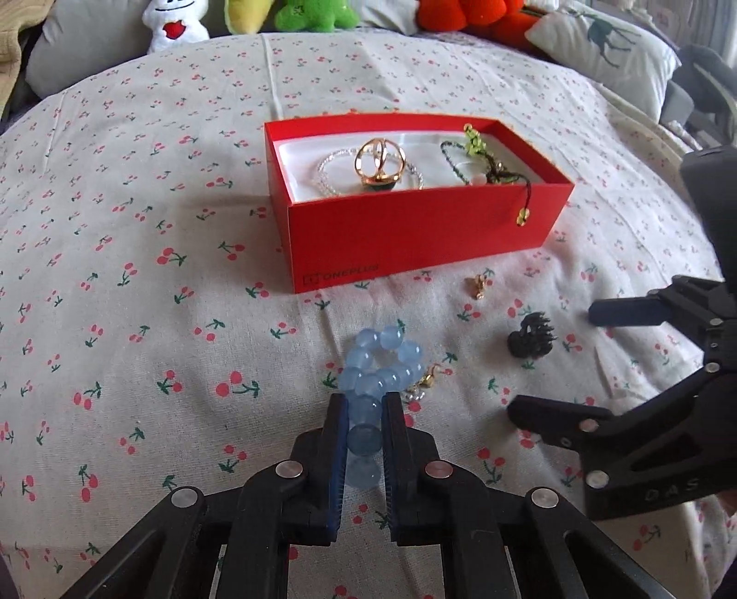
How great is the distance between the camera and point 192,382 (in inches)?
5.35

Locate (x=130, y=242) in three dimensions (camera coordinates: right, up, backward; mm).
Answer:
(-154, 43, -175)

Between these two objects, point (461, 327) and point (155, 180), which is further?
point (155, 180)

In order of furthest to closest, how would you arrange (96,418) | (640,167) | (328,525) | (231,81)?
(640,167), (231,81), (96,418), (328,525)

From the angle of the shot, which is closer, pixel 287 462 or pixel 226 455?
pixel 287 462

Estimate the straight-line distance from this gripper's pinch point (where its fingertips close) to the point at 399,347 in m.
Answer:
0.031

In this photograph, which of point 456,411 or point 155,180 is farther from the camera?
point 155,180

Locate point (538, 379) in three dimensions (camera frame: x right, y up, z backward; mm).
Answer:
(90, -37, -160)

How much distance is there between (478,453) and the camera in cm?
13.5

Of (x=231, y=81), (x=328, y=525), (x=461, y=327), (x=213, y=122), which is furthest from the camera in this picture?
(x=231, y=81)

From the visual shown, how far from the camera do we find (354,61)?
35.0cm

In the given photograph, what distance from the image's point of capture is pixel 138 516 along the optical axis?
0.097 meters

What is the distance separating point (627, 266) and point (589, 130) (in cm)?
32.4

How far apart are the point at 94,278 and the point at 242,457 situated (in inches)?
5.76

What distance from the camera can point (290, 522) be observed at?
0.065 m

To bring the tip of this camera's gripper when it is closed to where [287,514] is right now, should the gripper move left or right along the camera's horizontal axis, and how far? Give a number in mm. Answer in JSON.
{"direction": "left", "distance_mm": 19}

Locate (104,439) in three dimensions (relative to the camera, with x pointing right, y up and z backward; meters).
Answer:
(-0.123, -0.060, -0.112)

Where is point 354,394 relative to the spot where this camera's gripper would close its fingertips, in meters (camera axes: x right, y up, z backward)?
(-0.005, 0.003, 0.008)

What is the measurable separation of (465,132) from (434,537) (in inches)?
9.26

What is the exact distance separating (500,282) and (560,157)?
0.238m

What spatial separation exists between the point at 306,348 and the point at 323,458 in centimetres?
7.7

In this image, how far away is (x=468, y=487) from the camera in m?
0.071

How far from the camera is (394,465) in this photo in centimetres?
8.2

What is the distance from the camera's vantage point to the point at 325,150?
7.71 inches

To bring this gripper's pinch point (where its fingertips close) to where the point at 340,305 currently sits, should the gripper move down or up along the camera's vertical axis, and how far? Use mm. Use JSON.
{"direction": "up", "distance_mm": 37}

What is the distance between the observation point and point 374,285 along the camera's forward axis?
18.5cm

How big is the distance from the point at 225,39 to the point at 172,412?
0.515 m
